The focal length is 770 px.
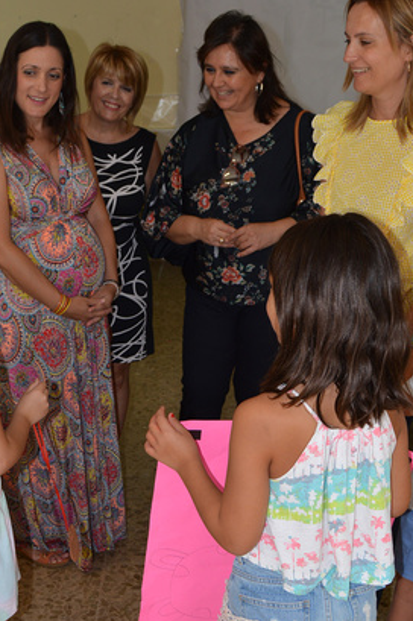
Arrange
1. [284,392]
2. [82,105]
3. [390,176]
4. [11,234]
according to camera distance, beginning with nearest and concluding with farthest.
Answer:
[284,392] → [390,176] → [11,234] → [82,105]

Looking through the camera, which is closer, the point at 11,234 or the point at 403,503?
the point at 403,503

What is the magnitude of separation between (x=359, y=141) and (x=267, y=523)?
3.29 ft

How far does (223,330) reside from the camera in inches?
88.5

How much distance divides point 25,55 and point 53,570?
1.50 meters

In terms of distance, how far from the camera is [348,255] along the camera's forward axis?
103 centimetres

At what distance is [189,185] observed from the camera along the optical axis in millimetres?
2213

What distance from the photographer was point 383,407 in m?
1.07

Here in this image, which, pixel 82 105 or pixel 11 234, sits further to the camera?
pixel 82 105

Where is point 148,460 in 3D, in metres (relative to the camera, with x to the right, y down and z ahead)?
(-0.23, 0.60, 3.06)

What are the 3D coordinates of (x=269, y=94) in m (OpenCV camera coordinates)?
(0.17, -0.58, 2.13)

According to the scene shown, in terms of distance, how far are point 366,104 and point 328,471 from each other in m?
1.02

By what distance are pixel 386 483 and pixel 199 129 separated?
4.36 ft

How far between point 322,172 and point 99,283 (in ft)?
2.40

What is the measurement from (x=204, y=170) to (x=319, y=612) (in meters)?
1.34

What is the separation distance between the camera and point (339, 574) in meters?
1.13

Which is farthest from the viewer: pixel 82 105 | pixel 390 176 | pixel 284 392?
pixel 82 105

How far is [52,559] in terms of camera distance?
2.34 m

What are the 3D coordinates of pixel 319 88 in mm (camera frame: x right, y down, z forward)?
(812, -1602, 5786)

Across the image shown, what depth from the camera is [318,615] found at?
3.75 ft

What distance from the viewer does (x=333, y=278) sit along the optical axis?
3.37ft

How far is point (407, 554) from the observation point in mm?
1662

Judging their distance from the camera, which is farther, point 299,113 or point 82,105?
point 82,105
